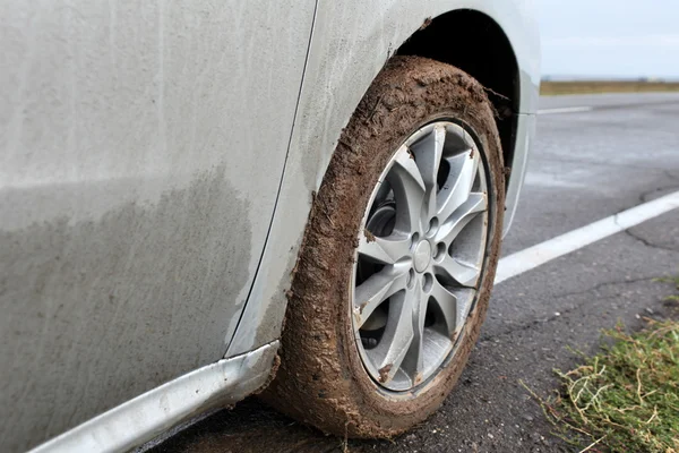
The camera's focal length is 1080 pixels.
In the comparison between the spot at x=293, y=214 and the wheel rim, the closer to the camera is the spot at x=293, y=214.
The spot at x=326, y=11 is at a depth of 1.47 meters.
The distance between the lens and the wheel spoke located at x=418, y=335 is 1.81 meters.
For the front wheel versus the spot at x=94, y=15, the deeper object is the front wheel.
